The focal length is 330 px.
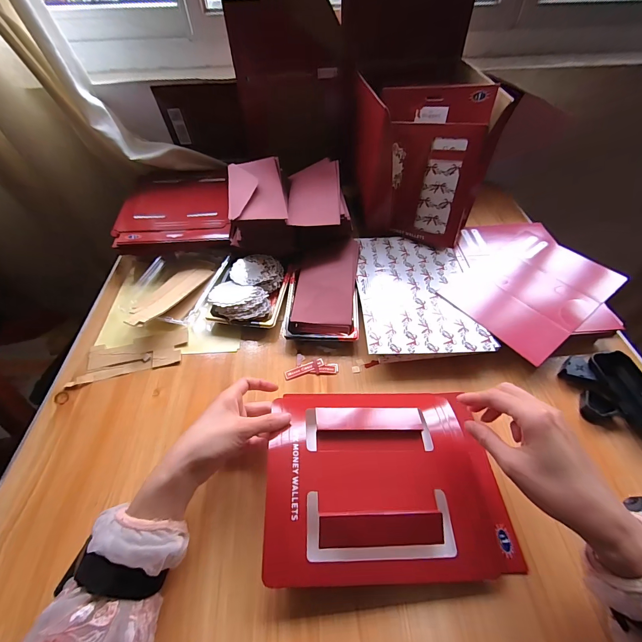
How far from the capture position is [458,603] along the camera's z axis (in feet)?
0.996

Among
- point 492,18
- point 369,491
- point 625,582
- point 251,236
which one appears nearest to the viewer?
point 625,582

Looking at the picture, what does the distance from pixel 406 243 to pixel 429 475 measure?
402 mm

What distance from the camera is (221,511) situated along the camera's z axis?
0.359m

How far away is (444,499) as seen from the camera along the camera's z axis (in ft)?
1.119

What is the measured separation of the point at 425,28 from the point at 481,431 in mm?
681

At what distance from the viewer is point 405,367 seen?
472 mm

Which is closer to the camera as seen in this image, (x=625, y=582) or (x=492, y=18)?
(x=625, y=582)

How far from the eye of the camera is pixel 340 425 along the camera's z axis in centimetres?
37.4

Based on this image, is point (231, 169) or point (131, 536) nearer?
point (131, 536)

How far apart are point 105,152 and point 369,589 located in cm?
83.1

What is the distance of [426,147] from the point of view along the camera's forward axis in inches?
21.17

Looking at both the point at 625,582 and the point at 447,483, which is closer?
the point at 625,582

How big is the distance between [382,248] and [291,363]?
27.6 centimetres

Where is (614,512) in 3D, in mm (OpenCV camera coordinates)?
(223, 145, 248)

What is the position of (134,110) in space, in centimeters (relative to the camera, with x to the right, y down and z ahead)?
(-38.1, -43.0, 66.5)

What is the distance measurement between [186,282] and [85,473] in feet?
1.011

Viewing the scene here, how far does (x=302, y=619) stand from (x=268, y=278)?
438 mm

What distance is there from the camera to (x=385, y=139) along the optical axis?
19.62 inches

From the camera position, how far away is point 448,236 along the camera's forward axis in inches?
22.18

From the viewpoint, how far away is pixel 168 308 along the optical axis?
511mm

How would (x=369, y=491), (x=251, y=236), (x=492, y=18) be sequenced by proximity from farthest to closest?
(x=492, y=18), (x=251, y=236), (x=369, y=491)

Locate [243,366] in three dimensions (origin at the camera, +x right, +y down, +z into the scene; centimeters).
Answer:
(-11.3, 6.7, 47.7)
